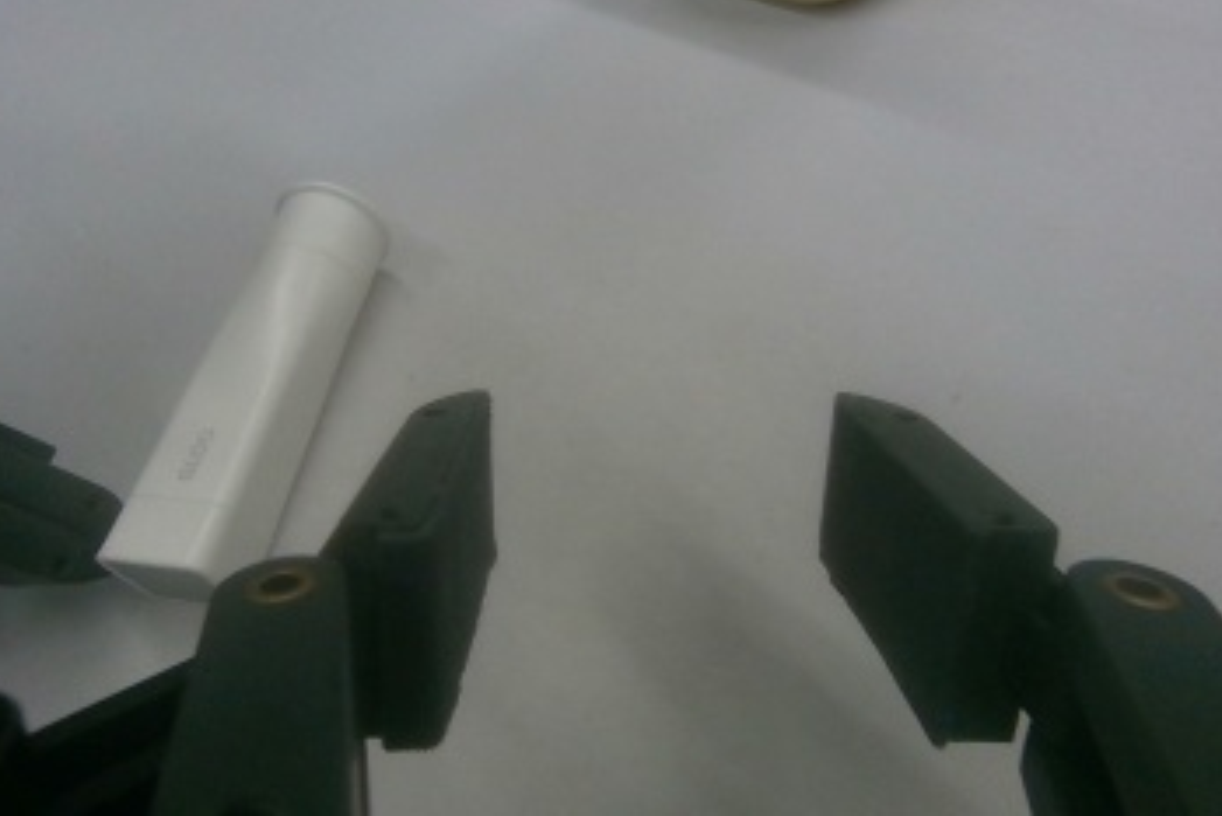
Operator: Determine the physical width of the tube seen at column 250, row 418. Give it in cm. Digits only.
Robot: 2.5
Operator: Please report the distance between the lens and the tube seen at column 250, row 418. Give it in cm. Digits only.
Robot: 14.7
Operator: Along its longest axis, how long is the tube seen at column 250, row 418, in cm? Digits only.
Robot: 8.9
